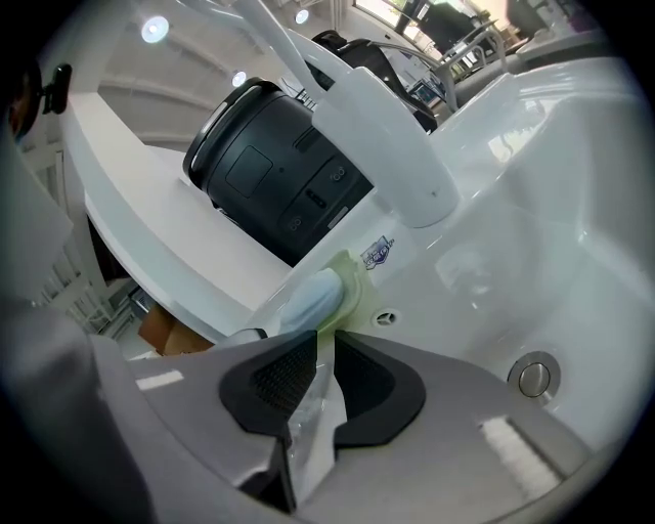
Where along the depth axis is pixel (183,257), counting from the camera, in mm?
277
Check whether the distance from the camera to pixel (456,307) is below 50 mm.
No.
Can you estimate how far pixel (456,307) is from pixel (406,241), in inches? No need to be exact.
3
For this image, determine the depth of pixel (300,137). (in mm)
441
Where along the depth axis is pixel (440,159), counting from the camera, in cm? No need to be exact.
8
